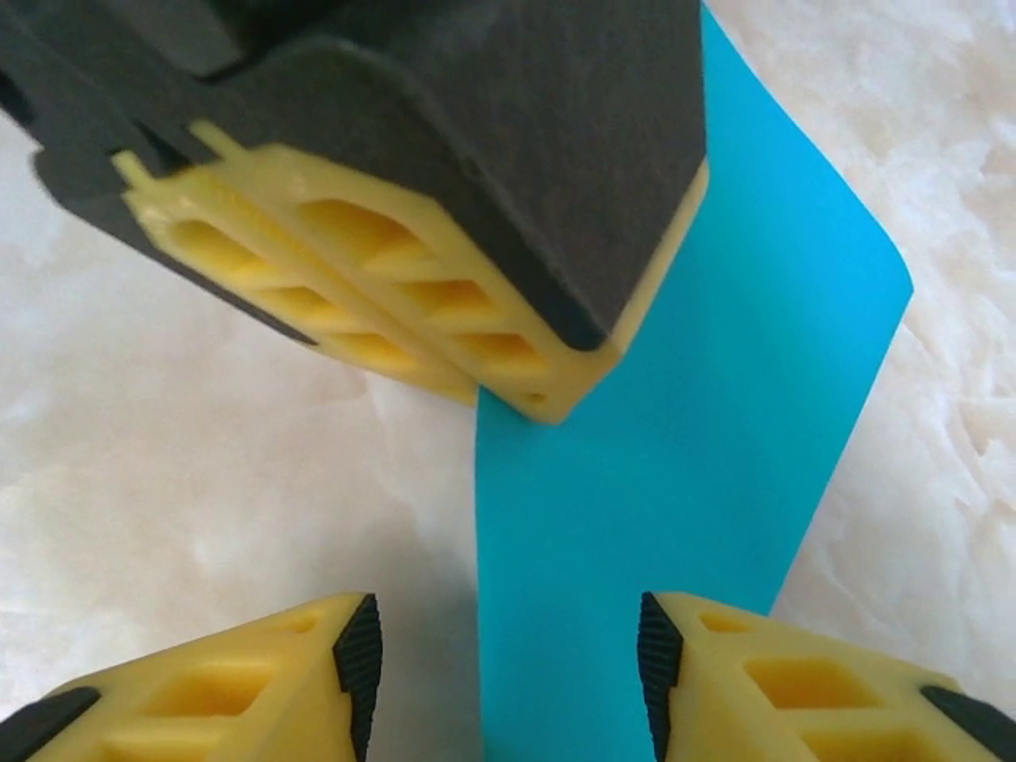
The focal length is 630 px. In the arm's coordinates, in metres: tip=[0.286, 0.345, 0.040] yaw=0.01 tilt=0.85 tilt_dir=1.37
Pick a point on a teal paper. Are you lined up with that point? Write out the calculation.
Teal paper: pixel (683, 480)
Spot straight below the gripper: (479, 626)
Gap right in the image ≈ 0.044 m
Gap up in the image ≈ 0.030 m
Image right, in the arm's axes = (cos(yaw), sin(yaw)) = (cos(0.01), sin(0.01)) = (1.000, 0.010)
Image up, in the arm's axes = (-sin(yaw), cos(yaw)) = (-0.010, 1.000)
Move = gap right × image right + gap up × image up = 0.044 × (1.000, 0.010) + 0.030 × (-0.010, 1.000) = (0.044, 0.030) m
Goal = tip + move = (0.286, 0.345) + (0.044, 0.030) = (0.330, 0.375) m
Distance to move = √(0.044² + 0.030²) = 0.053 m
Lined up (within 0.02 m)? 0.053 ≥ 0.02, so no
